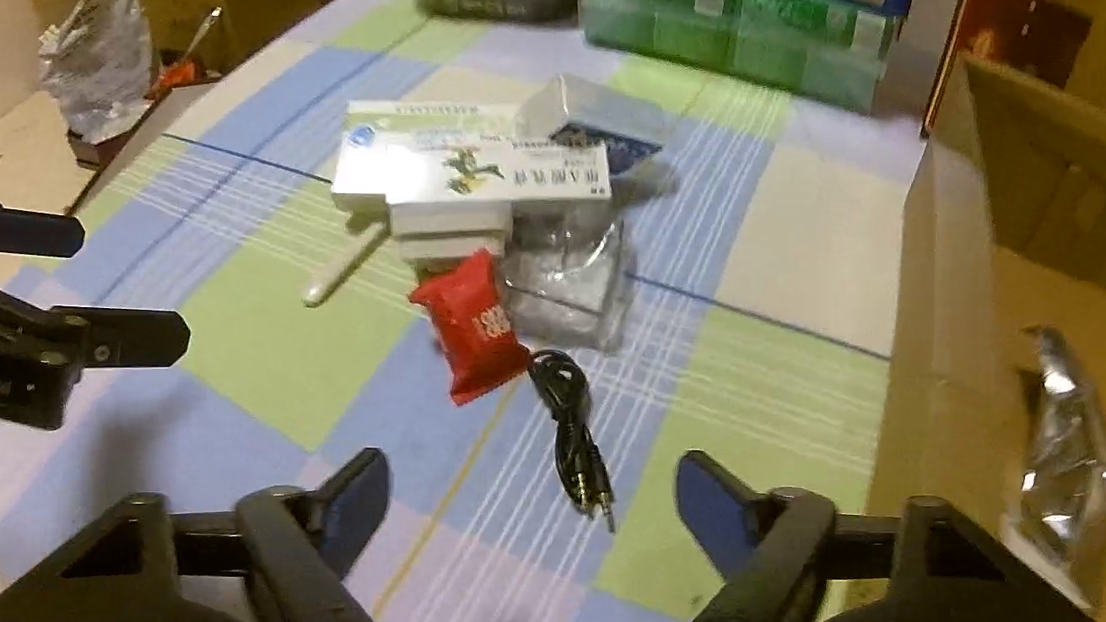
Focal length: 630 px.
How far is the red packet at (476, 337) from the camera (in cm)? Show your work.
Actual size ≈ 6.2 cm
Opposite edges: (448, 272), (497, 386)
Size in the image = sqrt((497 - 448)^2 + (386 - 272)^2) = 124 px
Distance from the camera = focal length * actual size / size in the image = 630 * 6.2 / 124 = 31.5 cm
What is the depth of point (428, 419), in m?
0.307
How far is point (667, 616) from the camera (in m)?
0.238
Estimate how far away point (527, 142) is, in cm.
35.7
